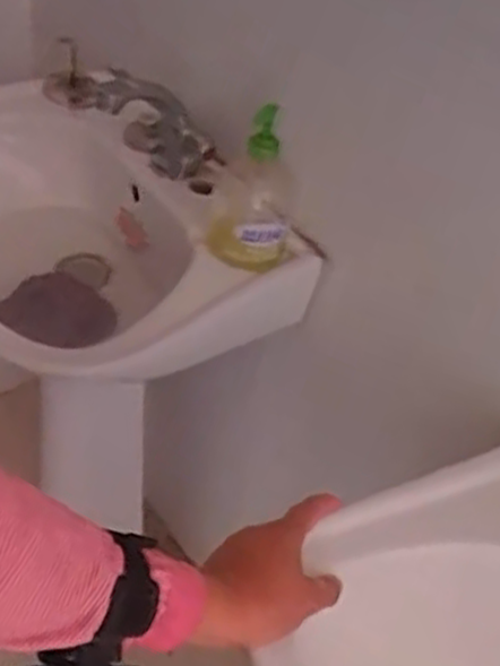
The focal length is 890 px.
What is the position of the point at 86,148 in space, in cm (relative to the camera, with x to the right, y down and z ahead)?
(-19.8, -22.2, 108.7)

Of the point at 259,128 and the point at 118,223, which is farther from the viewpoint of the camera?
the point at 118,223

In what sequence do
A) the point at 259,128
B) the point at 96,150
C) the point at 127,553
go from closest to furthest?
the point at 127,553 < the point at 259,128 < the point at 96,150

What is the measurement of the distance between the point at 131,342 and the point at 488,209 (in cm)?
34.4

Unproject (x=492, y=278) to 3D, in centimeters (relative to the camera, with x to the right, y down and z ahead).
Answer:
(21.3, -4.7, 80.3)

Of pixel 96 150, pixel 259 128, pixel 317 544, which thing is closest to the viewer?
pixel 317 544

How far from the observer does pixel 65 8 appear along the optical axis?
3.756 ft

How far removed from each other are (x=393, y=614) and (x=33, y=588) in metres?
0.363

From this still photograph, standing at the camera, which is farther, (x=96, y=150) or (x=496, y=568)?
(x=96, y=150)

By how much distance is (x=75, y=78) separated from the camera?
112.5 centimetres

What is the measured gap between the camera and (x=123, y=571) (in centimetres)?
48.2

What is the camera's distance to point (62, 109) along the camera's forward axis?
3.631 ft

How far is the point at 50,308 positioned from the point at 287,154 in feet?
1.016

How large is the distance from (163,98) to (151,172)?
8.2 cm

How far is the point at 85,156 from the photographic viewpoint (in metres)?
1.089

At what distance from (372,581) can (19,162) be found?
674 mm

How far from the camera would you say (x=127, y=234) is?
107.9cm

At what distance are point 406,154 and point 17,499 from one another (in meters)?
0.498

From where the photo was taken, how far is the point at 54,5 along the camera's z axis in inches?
45.63

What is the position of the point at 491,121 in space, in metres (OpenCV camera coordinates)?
(0.170, -0.148, 0.652)

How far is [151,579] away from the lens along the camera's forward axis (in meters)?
0.495

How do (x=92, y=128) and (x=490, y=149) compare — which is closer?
(x=490, y=149)

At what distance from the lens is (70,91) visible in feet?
3.731
